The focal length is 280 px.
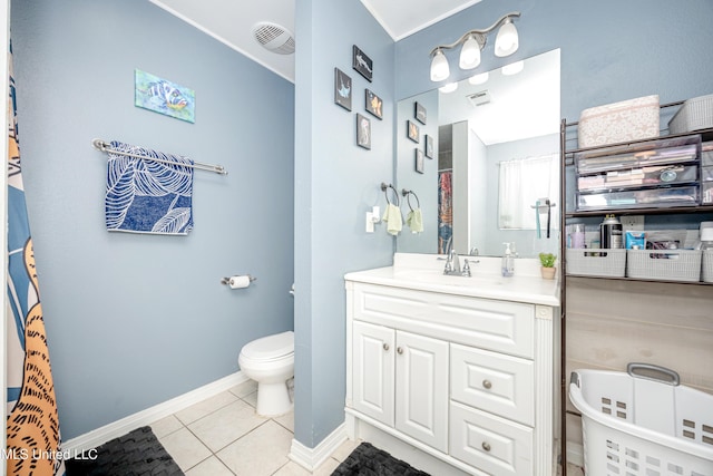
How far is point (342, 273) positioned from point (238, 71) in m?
1.74

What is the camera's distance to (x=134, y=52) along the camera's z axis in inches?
61.8

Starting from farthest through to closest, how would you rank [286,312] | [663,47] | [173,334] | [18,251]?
[286,312]
[173,334]
[663,47]
[18,251]

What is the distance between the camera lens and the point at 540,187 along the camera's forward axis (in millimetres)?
1488

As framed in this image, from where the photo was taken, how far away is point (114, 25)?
1497 millimetres

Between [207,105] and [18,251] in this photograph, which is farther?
[207,105]

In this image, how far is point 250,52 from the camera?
2.11m

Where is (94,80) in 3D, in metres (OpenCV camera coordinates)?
(-1.36, -0.81, 1.44)

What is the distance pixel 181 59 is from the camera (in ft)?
5.82

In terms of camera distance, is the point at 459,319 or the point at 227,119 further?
the point at 227,119

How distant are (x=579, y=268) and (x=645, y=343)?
1.60 ft

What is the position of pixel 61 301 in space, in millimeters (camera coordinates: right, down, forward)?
(-1434, 309, 1348)

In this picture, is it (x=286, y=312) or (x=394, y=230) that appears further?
(x=286, y=312)

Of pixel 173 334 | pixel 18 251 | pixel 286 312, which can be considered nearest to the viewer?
pixel 18 251

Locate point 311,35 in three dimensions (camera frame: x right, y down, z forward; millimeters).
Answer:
(-213, -958, 1309)

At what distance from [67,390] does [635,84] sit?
9.97 feet

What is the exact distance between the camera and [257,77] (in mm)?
2197

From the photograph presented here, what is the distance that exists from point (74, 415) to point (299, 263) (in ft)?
4.45

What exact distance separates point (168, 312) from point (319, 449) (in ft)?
3.96

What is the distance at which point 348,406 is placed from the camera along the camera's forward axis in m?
1.51

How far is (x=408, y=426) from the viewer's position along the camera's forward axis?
4.24ft

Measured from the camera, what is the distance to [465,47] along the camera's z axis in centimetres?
156

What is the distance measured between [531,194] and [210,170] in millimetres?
1996
